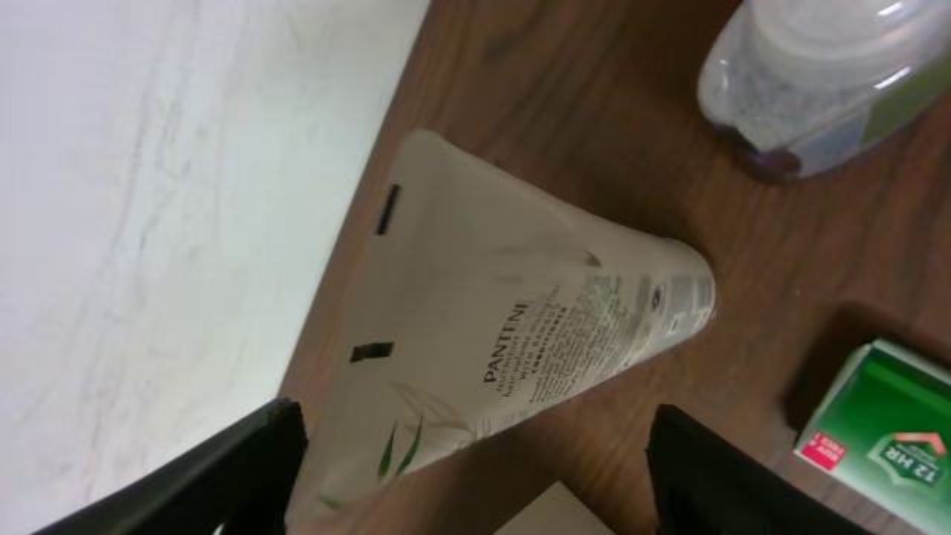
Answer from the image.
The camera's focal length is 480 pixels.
The Euclidean distance from the gripper fingertips to the green soap box @ (890, 436) is 7 inches.
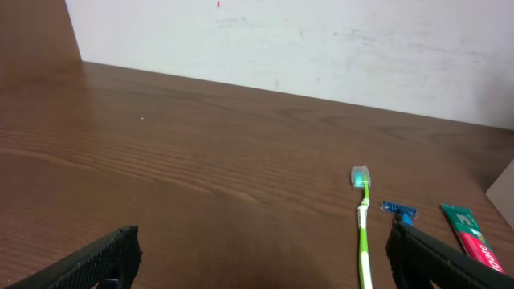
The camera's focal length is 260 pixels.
The Euclidean distance from the gripper fingertips to the green toothbrush is 9 inches.
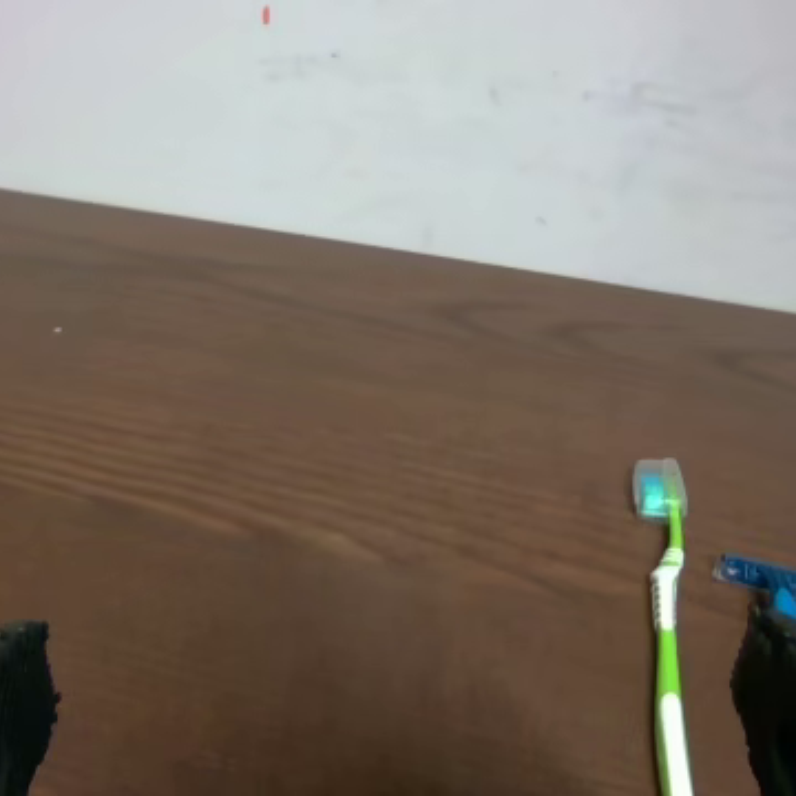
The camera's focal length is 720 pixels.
The Euclidean distance from the gripper fingertips to the toothbrush @ (664, 609) is 10 inches.
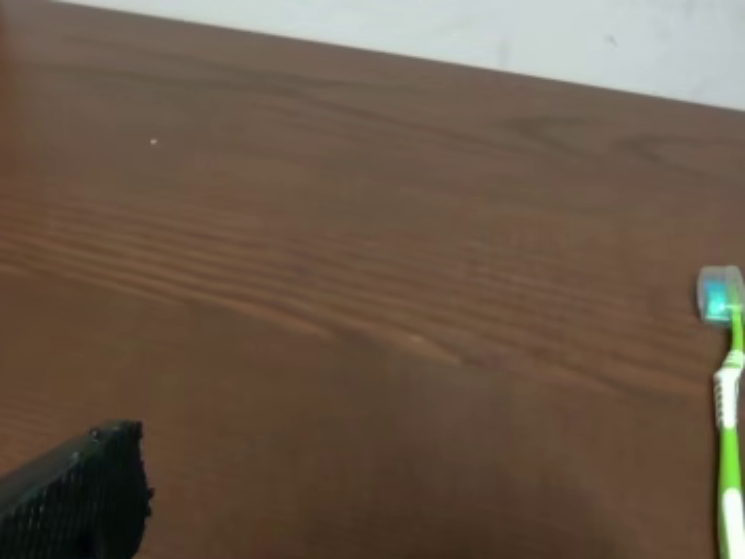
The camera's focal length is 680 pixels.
The Euclidean distance from the gripper fingertips to the toothbrush is 10 inches.
